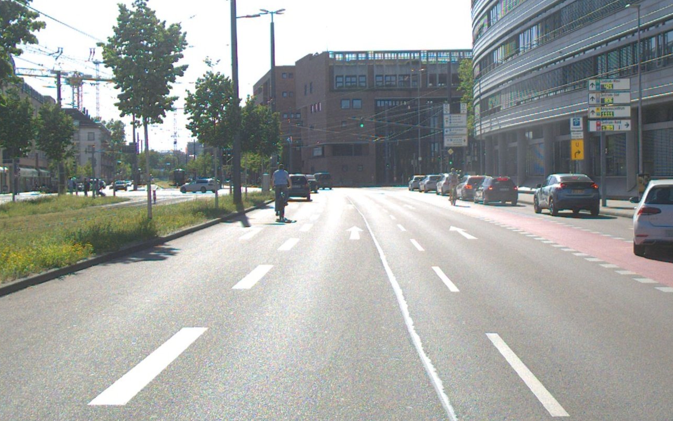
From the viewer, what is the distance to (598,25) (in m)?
43.2

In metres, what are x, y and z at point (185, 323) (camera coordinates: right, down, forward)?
(-1.58, 1.13, 9.00)

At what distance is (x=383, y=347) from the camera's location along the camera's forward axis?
25.3ft

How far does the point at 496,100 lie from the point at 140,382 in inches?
2349

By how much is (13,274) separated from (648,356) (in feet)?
28.0

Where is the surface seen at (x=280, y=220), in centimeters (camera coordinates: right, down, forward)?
(-181, 29, 2758)

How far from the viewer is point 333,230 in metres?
22.7

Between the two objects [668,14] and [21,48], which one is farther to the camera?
[668,14]

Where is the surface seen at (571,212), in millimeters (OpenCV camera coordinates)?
(8736, 88, 30935)

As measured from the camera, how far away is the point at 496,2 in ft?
208

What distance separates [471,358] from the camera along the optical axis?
725cm

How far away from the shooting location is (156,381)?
6608 mm

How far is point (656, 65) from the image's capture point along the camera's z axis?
37.5 meters

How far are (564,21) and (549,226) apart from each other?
27.7 m

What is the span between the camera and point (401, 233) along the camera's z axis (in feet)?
71.2

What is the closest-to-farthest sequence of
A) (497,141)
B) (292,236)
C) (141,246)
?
(141,246) < (292,236) < (497,141)

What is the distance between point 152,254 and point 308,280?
16.7 ft

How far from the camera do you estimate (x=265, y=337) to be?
8181mm

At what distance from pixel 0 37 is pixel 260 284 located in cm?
537

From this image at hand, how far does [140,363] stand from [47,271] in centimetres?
621

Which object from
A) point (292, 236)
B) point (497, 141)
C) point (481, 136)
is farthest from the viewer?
point (497, 141)

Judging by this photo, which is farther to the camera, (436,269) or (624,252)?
(624,252)
